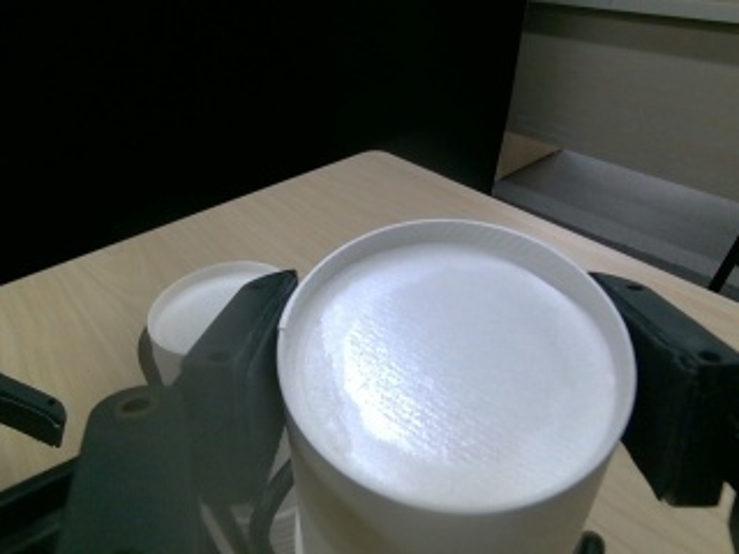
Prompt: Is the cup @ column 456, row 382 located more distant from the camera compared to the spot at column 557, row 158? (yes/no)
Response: No

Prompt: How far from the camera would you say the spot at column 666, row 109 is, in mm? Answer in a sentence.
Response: The spot at column 666, row 109 sits 1426 mm from the camera.

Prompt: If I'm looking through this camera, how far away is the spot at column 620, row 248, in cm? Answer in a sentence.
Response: The spot at column 620, row 248 is at a depth of 180.0 cm.

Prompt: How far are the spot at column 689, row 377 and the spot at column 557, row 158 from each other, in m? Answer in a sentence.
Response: The distance of the spot at column 689, row 377 from the spot at column 557, row 158 is about 2.311 m.

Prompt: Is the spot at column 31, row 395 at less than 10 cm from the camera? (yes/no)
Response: No

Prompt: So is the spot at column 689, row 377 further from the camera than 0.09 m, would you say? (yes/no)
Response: No

